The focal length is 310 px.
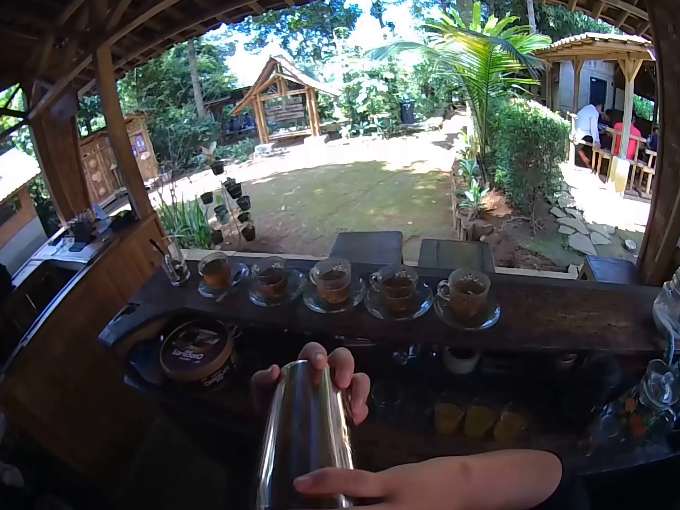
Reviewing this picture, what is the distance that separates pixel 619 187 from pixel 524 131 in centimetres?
245.9

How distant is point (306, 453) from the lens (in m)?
0.185

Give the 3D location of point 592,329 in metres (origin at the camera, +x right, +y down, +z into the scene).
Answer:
(0.522, 0.146, 0.476)

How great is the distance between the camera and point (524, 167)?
8.034 feet

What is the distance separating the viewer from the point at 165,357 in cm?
65.6

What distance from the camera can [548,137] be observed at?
7.293 ft

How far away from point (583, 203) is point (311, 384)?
167.44 inches

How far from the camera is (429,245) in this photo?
1.294m

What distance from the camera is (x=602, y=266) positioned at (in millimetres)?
986

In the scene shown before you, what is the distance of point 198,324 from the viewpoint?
0.732m

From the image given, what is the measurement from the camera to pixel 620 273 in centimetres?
92.1

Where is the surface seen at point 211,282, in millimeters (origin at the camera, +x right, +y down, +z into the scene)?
(-332, 66, 754)

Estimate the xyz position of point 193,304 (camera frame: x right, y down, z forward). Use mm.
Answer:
(-388, 122, 750)

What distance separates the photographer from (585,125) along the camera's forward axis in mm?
3668
